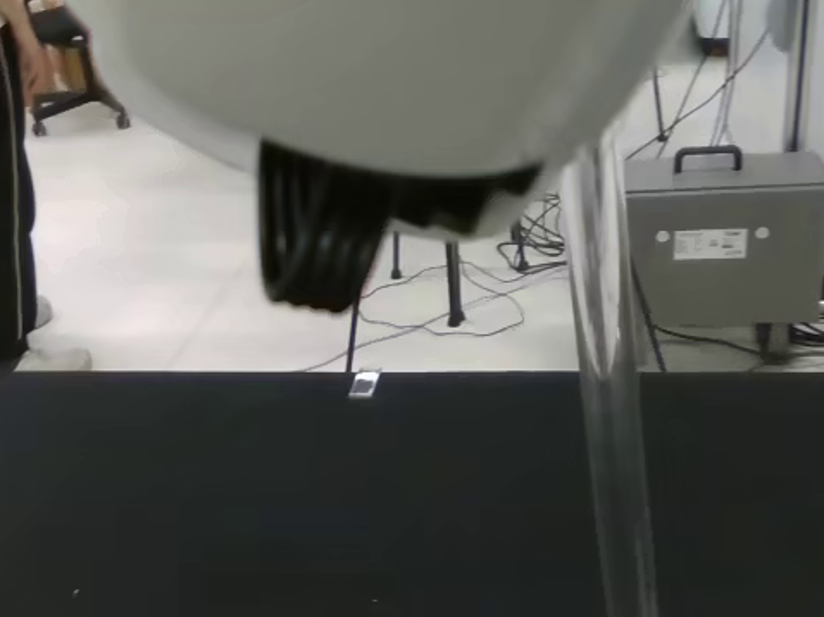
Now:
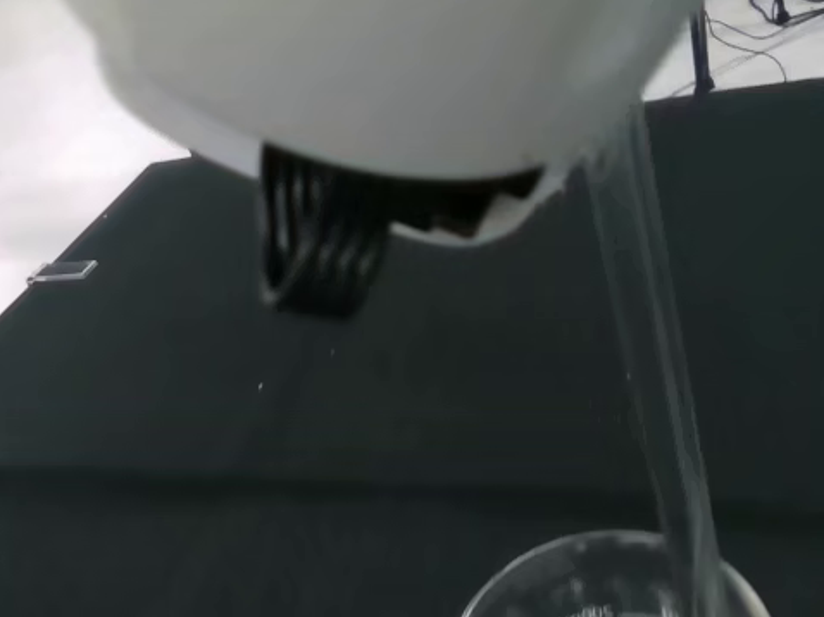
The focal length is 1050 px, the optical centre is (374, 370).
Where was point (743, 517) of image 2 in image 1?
out of view
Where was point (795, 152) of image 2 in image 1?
[504, 431]
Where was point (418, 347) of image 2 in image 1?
[212, 565]
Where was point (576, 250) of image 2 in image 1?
[342, 493]
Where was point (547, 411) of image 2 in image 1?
out of view
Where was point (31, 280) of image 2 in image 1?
out of view
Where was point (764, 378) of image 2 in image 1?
[469, 609]
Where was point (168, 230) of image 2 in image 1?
out of view
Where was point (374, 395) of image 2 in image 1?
[175, 605]
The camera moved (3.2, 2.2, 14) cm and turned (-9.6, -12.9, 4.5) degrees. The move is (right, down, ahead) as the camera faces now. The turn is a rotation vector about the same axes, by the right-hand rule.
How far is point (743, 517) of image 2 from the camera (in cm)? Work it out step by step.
Match in image 1: out of view, so can't triangulate
Estimated depth ≈ 36.8 cm
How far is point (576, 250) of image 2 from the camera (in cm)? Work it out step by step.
Match in image 1: (342, 493)
Lens distortion: small
With the camera's turn undone = (342, 493) rotated by (9.6, 12.9, -4.5) degrees = (584, 309)
Disparity in y = 309 − 250 = 59 px
Pixels from centre = 309 − 370 = -61 px
Depth = (focal length × move down − pixels from centre × move ahead) ÷ disparity = (1050 × 2.2 − (-61) × 14) ÷ 59 = (2310 − (-854)) ÷ 59 = 3164 ÷ 59 = 53.6 cm
